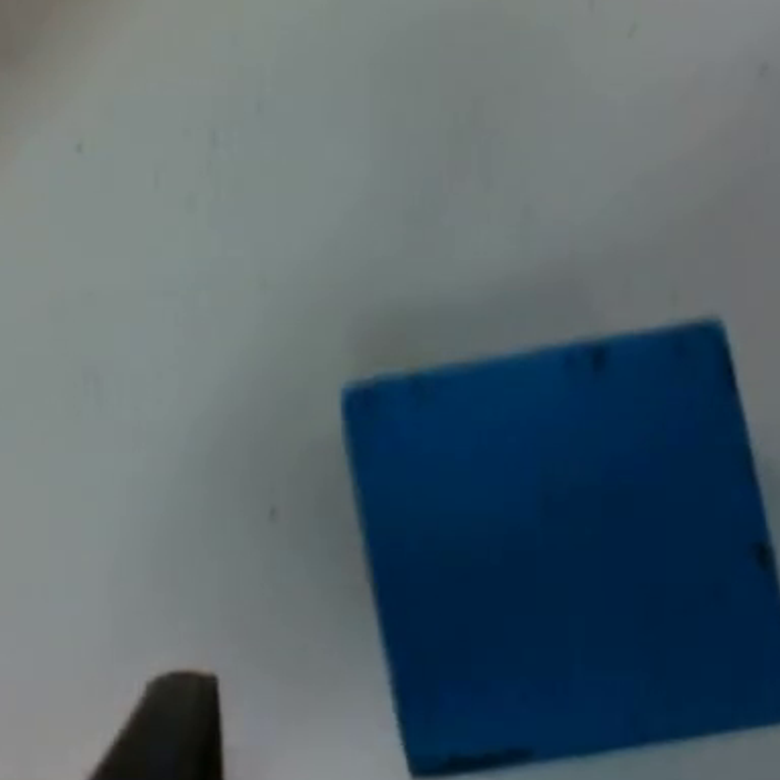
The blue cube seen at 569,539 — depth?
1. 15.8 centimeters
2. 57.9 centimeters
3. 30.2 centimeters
1. 15.8 centimeters
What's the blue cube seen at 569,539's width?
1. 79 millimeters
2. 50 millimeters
2. 50 millimeters
